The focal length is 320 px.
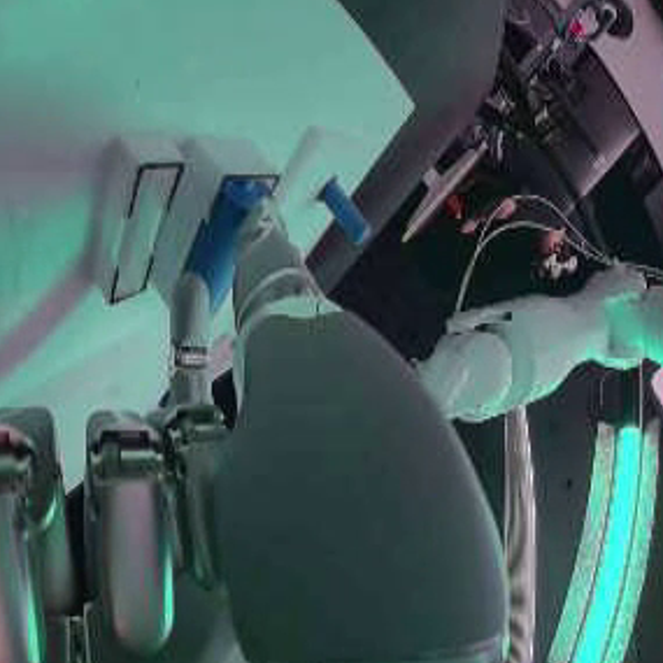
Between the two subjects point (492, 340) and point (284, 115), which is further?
point (492, 340)

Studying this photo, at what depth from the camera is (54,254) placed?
0.079m

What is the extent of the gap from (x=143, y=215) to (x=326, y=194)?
6.24 inches

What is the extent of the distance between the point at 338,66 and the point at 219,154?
8.4cm

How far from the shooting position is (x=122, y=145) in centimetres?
7.9

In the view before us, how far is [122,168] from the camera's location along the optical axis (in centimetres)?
8.0

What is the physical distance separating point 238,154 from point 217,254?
1.41 inches

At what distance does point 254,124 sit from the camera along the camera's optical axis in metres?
0.130

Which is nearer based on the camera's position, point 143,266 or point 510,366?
point 143,266

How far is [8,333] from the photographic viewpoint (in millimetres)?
74

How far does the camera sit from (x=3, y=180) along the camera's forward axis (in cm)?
4.8

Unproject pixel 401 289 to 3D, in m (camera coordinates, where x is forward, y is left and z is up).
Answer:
(1.923, -0.427, 0.204)

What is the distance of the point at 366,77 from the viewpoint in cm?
17.9

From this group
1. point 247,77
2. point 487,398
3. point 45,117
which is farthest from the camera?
point 487,398

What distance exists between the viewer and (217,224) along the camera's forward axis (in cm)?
11.6

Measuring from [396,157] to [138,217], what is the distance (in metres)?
0.350

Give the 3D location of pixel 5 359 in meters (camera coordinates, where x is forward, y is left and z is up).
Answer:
(0.078, 0.128, -0.005)
